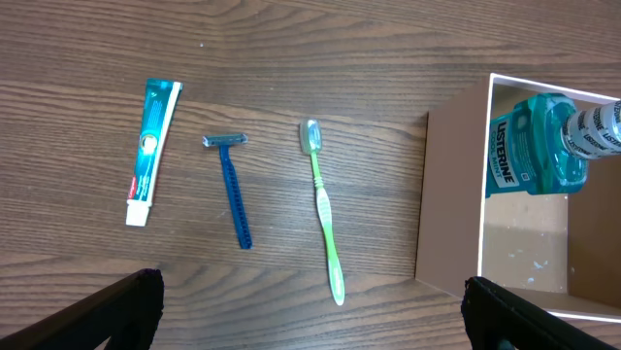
Facing the lens head-on, would the bottle at (548, 137) be off to your right or left?
A. right
B. left
=> B
If the gripper moved sideways into the bottle at (548, 137), which side of the gripper, right or left, would lead into the contact, as the camera sees it?
A. left
B. right
=> B
